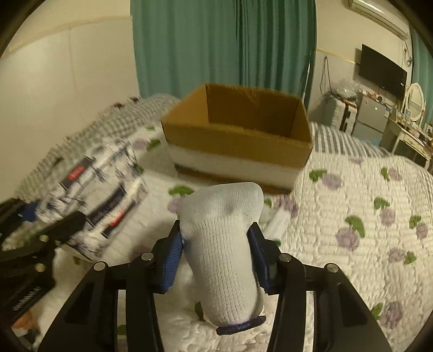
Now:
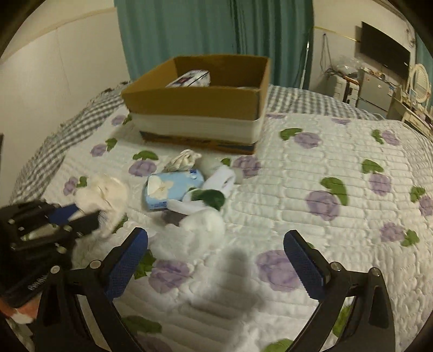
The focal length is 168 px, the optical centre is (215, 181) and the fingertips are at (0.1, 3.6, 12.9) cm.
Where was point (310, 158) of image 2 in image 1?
[336, 199]
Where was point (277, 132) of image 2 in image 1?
[307, 173]
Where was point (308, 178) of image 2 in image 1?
[336, 217]
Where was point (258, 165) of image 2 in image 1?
[296, 207]
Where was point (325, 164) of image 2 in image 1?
[347, 204]
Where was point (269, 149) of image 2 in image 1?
[303, 190]
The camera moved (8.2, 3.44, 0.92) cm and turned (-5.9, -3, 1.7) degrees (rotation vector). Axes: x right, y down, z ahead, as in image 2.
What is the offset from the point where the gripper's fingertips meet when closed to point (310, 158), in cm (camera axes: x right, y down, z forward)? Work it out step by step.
Same point in image 1: (336, 199)
Lens distortion: too large to triangulate
Depth by eye ≈ 21.3 cm
Right of the camera ≈ 13.8 cm
Down from the camera ≈ -3.4 cm
Offset = (right, down, depth) − fingertips = (13.8, -3.4, 21.3) − (0.1, 3.6, 12.9) = (13.7, -7.0, 8.4) cm
Between the fingers? no
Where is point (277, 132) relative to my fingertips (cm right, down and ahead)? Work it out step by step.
Same point in image 1: (307, 173)
Lens distortion: too large to triangulate
Depth by eye ≈ 26.4 cm
Right of the camera ≈ 10.7 cm
Down from the camera ≈ -8.5 cm
Offset = (right, down, depth) − fingertips = (10.7, -8.5, 26.4) − (0.1, 3.6, 12.9) = (10.6, -12.1, 13.5) cm
Between the fingers? no
